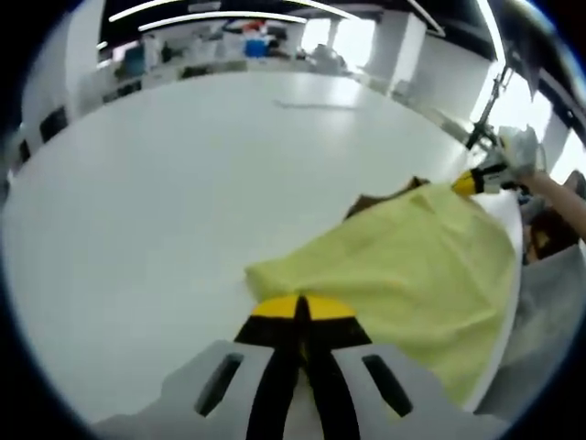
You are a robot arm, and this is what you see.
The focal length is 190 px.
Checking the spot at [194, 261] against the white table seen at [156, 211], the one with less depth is the spot at [194, 261].
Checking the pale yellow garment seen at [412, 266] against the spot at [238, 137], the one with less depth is the pale yellow garment seen at [412, 266].
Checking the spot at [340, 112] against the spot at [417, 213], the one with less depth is the spot at [417, 213].
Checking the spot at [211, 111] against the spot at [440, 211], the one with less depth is the spot at [440, 211].
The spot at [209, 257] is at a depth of 0.13 m.
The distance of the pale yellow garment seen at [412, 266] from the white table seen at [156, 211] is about 0.24 m.
